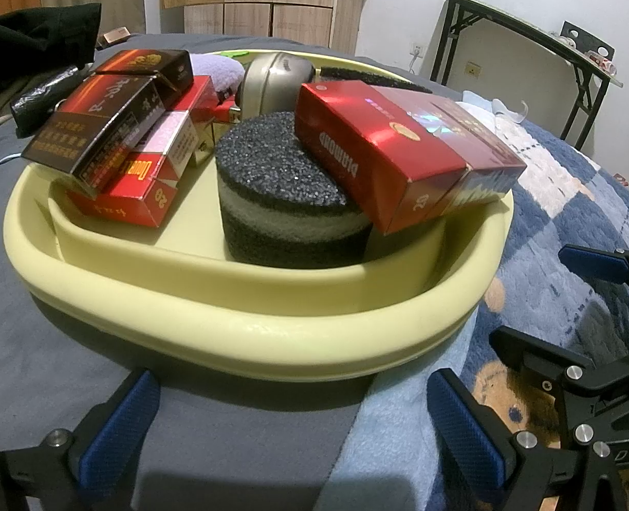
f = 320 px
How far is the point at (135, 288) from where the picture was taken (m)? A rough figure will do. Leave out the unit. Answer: 0.08
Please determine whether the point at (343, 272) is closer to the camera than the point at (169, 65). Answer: yes
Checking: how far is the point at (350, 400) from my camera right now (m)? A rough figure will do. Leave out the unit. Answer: 0.10
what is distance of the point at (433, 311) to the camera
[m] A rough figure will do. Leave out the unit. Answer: 0.09
